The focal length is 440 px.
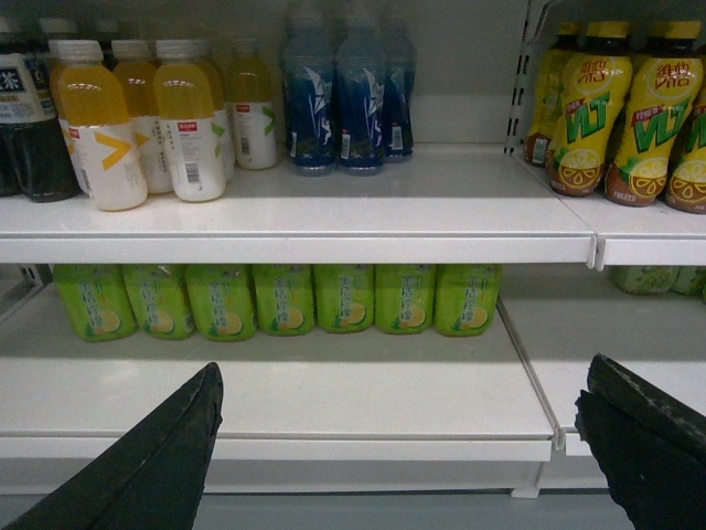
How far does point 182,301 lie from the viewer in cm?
70.2

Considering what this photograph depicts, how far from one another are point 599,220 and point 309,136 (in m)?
0.402

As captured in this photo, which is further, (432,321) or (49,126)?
(432,321)

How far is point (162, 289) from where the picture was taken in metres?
0.683

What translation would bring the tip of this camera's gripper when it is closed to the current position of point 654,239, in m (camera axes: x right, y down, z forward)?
(0.317, -0.061, 0.389)

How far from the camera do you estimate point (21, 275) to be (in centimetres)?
93.0

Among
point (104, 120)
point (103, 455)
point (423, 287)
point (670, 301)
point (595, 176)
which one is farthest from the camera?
point (670, 301)

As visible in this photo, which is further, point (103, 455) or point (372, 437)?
point (372, 437)

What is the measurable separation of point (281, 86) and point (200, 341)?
0.433 meters

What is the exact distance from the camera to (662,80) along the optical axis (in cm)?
49.3

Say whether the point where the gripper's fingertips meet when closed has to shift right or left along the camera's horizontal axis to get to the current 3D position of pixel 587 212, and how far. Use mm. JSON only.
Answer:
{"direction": "right", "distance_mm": 271}

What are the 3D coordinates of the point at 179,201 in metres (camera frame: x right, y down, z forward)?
(-0.237, -0.093, 0.573)

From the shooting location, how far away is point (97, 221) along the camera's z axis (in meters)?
0.520

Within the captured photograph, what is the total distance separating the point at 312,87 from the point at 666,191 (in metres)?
0.484

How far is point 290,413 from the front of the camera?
61.0cm

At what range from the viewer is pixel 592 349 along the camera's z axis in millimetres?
720

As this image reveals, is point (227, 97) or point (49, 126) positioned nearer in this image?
point (49, 126)

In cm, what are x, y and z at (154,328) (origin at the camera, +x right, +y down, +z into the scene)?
(-34.0, 9.1, 72.2)

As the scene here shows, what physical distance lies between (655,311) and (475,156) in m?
0.442

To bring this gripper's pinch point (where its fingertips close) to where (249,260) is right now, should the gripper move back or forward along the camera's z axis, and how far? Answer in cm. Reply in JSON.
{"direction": "forward", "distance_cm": 39.2}

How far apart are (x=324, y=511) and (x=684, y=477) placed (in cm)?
69.2

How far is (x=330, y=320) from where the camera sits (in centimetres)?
73.3

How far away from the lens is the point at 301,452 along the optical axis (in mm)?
583

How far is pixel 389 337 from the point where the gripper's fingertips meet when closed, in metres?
0.652

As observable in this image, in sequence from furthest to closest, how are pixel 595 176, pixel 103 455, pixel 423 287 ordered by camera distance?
1. pixel 423 287
2. pixel 595 176
3. pixel 103 455

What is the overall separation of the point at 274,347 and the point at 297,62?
0.431 metres

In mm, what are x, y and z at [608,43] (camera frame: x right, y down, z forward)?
(291, -272, 520)
